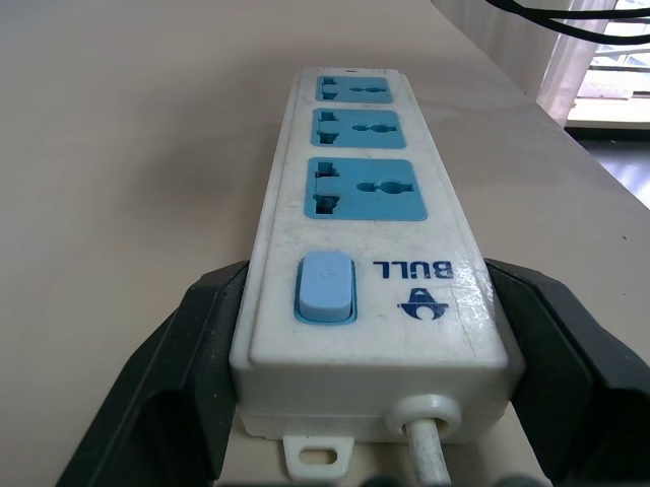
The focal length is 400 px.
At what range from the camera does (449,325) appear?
0.261ft

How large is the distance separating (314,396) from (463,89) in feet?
0.85

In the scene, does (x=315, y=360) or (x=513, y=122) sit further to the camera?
(x=513, y=122)

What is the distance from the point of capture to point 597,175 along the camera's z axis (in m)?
0.20

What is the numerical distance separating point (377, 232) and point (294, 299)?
0.099ft

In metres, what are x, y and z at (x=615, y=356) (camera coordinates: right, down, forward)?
(0.045, 0.017, 0.062)

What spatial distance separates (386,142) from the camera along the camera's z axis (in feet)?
0.47

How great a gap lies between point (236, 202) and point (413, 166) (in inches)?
3.03

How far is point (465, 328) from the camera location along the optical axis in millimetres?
79

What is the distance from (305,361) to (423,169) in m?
0.08

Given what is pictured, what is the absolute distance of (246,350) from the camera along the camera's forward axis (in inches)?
2.97

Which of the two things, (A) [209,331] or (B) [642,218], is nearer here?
(A) [209,331]

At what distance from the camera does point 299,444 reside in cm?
9.0

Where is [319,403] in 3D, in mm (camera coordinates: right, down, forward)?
(-1, 32, 81)

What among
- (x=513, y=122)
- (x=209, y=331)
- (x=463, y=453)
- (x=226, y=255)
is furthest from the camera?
(x=513, y=122)

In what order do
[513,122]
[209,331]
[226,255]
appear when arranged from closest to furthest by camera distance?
[209,331] → [226,255] → [513,122]

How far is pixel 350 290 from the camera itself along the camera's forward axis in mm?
82

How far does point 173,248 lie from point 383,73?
13.6cm

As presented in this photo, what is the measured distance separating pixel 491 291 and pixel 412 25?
0.39 meters

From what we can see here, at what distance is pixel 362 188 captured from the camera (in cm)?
12.2

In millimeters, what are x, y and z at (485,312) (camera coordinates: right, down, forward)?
(33, 14, 82)

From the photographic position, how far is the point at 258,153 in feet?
0.66

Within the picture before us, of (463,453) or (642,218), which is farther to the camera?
(642,218)
